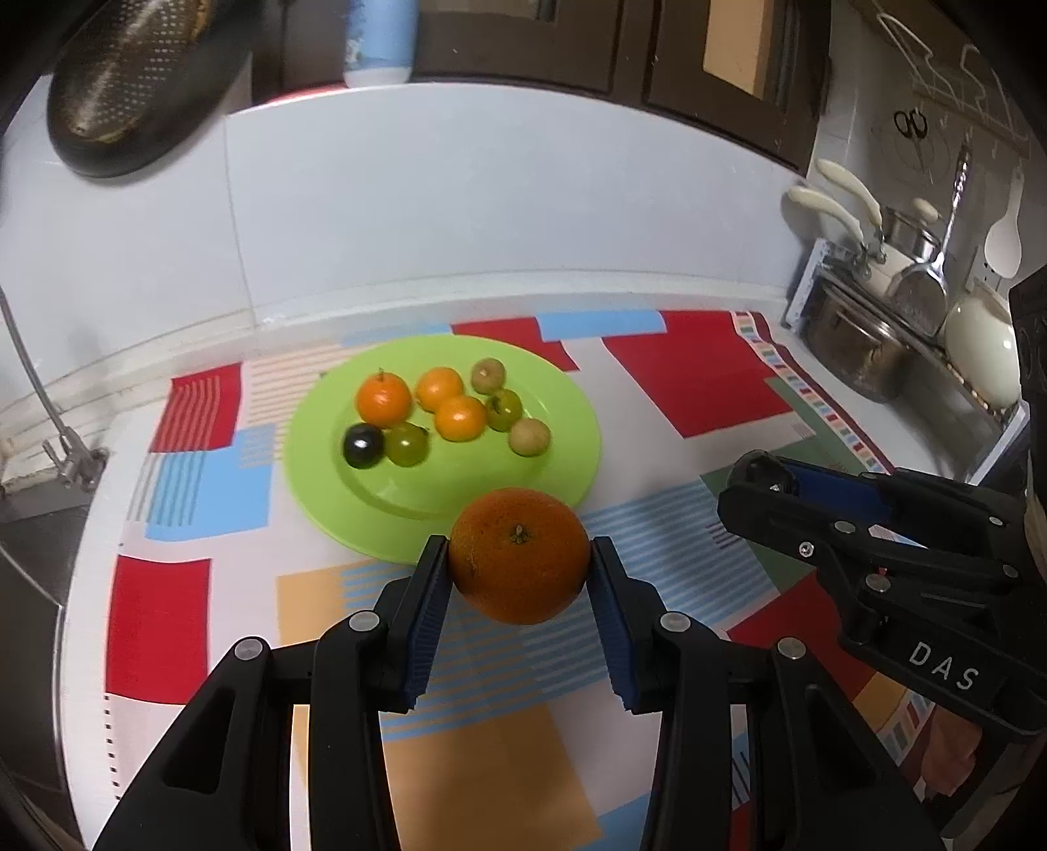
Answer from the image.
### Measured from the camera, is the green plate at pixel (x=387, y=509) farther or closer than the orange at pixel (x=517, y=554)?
farther

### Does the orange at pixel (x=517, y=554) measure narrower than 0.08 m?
yes

